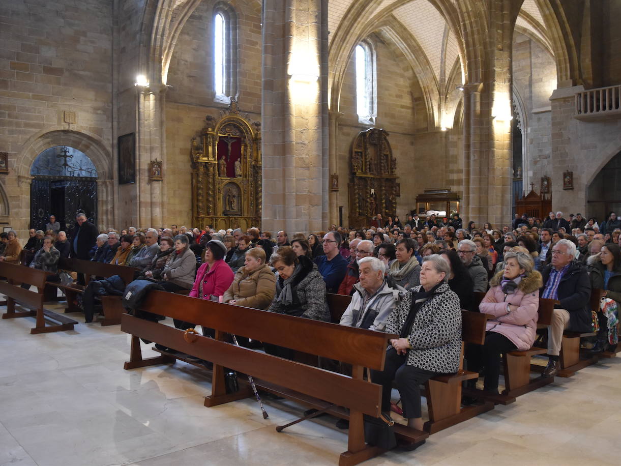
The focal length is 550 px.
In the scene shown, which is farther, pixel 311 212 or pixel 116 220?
pixel 116 220

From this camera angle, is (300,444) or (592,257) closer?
(300,444)

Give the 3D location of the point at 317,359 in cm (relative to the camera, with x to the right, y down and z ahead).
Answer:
(6, 109, 477)

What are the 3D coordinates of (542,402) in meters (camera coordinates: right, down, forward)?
(1.84, 1.34, 4.33)

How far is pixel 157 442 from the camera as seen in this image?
3.63 m

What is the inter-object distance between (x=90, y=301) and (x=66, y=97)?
38.1 ft

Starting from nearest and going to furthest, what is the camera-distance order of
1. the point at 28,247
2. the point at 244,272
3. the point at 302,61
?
the point at 244,272 → the point at 302,61 → the point at 28,247

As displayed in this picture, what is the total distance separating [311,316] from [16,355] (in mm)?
3504

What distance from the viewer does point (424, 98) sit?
81.7 feet

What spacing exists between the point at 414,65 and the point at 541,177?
7327mm

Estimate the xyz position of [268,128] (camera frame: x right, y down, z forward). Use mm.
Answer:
(-754, -1864, 9922)

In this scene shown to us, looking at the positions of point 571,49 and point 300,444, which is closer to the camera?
point 300,444

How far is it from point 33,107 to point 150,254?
11.5 metres

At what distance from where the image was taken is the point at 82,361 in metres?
5.73

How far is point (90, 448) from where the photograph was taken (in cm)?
355

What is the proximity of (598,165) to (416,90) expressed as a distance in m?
10.7

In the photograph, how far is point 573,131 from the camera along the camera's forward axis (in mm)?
16699

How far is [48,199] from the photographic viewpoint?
1757 centimetres

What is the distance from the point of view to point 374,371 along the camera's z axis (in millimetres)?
3833

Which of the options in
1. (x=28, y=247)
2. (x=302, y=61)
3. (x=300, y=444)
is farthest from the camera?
(x=28, y=247)

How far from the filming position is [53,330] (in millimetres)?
7259

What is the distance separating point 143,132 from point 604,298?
14.8 metres

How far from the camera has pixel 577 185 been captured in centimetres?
1662
